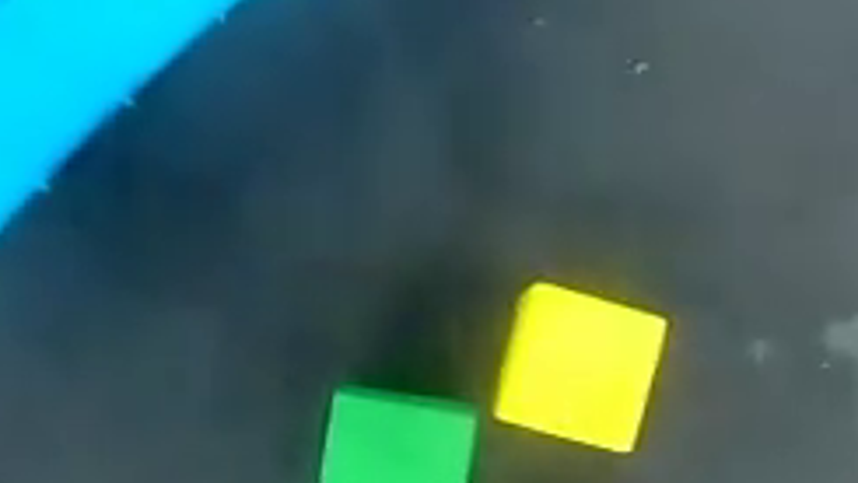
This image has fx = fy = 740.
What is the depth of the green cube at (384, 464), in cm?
15.2
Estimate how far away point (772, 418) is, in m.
0.175
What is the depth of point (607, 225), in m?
0.181
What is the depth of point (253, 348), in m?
0.179
